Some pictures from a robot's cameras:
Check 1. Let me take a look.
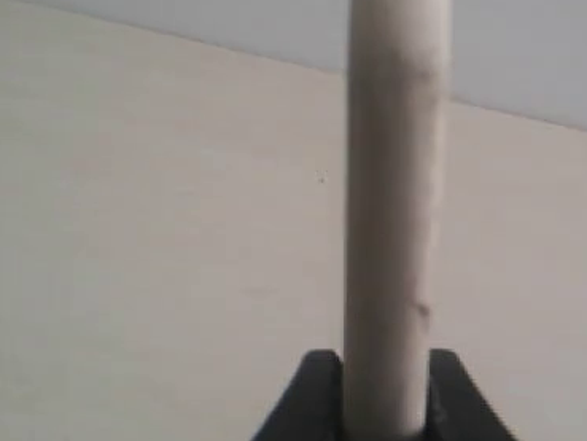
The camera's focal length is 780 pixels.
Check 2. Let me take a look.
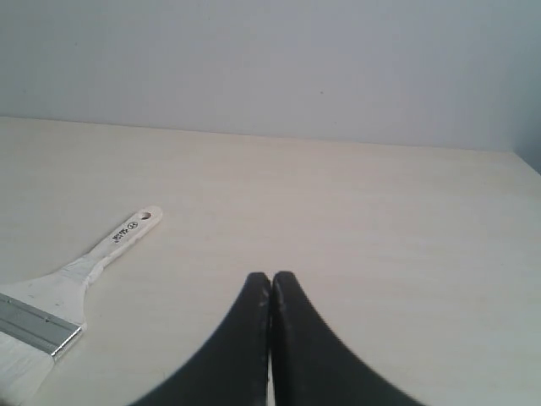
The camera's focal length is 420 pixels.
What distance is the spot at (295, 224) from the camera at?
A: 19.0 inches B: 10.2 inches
A
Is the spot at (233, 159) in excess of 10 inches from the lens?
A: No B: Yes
B
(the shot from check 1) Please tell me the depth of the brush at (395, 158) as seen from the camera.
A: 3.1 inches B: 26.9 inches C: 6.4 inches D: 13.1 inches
A
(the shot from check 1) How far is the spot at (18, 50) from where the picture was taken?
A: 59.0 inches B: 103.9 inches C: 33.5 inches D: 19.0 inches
D
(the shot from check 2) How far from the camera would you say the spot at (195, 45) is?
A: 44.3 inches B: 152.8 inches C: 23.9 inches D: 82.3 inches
C
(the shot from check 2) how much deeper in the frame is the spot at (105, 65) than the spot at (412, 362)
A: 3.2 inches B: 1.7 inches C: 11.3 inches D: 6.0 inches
C
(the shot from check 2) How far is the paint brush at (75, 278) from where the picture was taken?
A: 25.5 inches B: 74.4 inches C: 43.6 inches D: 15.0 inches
D
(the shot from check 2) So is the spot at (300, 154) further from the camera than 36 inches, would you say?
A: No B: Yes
A
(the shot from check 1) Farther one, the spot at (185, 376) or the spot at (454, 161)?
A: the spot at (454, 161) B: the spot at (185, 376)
A
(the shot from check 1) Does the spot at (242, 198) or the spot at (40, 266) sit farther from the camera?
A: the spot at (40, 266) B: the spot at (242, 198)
B
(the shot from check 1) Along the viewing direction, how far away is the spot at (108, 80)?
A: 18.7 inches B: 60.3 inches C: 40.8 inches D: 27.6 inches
A
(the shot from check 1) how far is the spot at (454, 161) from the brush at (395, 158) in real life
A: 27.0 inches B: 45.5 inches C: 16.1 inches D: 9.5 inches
C
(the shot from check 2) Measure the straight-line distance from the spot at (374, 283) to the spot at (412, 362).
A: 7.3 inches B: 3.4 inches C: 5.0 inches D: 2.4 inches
B
